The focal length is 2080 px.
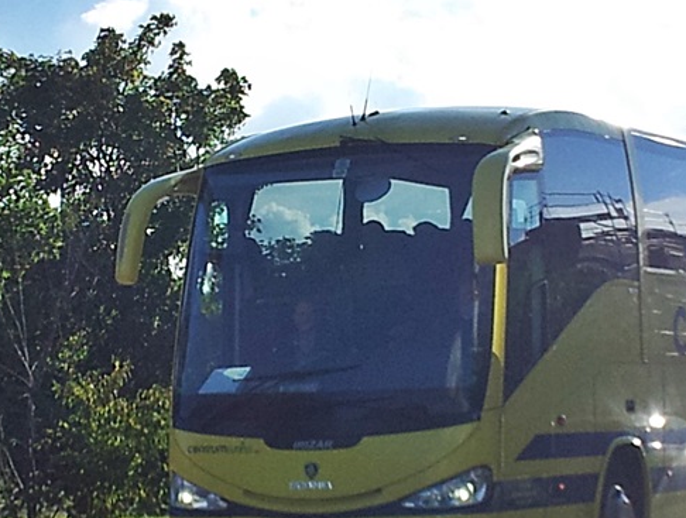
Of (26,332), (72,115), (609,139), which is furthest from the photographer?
(72,115)

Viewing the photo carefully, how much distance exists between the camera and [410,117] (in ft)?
50.7

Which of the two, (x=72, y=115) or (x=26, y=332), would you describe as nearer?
(x=26, y=332)

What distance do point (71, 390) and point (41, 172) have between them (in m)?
23.5

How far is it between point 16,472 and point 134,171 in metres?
19.9

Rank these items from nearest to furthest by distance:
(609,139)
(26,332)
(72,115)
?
(609,139), (26,332), (72,115)

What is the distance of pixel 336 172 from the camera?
1514 cm

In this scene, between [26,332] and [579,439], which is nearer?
[579,439]

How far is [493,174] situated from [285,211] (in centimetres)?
200

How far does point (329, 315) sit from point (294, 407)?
68 centimetres

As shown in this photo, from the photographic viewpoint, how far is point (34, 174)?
45.1 m

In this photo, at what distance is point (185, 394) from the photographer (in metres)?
15.0

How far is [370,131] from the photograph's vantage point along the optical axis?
50.3 ft

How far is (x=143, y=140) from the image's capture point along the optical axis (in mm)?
51013

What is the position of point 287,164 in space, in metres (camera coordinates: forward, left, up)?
(15.45, 0.41, 0.70)

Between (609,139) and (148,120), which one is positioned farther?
(148,120)

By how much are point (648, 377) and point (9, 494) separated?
1562cm

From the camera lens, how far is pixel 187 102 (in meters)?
52.0

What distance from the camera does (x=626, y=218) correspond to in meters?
16.7

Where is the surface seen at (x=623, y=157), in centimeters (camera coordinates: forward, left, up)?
(1693, -225, 82)

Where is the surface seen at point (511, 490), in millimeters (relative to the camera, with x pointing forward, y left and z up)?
(14324, -1135, -1562)

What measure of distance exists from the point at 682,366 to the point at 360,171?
4.00m

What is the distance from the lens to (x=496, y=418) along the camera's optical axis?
14.3 meters
